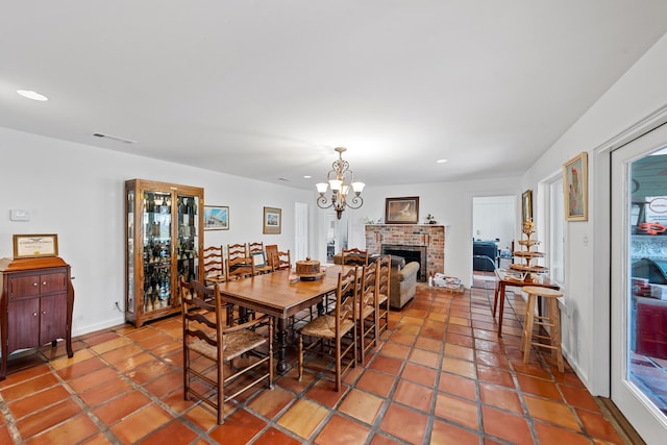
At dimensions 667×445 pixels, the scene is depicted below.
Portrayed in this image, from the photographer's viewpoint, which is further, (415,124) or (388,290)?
(388,290)

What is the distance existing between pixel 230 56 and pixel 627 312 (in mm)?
3040

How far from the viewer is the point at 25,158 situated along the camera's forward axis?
270 centimetres

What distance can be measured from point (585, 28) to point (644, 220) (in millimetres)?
1295

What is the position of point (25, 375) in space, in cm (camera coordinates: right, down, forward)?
(-269, 134, 230)

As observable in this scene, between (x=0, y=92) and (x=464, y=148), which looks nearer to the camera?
(x=0, y=92)

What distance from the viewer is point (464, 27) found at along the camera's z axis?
4.07ft

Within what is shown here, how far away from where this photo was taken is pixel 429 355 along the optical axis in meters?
2.66

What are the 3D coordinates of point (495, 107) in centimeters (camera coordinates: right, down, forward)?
(129, -91, 209)

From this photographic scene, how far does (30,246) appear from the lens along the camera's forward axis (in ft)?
8.71

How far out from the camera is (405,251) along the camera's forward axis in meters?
6.18

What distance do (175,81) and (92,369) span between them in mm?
2625

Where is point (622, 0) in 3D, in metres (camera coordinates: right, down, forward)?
(1.19, -0.91, 1.08)

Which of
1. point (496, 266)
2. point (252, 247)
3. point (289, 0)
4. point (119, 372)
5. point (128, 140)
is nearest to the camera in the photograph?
point (289, 0)

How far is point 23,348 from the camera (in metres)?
2.38

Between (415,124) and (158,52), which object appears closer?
(158,52)

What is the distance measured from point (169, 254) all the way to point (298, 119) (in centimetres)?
279

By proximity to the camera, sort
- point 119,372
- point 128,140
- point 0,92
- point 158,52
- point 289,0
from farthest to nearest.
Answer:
point 128,140 → point 119,372 → point 0,92 → point 158,52 → point 289,0

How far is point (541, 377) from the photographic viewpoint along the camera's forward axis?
229cm

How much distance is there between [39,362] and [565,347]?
5.13m

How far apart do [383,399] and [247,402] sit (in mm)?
1024

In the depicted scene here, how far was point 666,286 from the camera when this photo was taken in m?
1.61

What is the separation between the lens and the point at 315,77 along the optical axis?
1.67 m
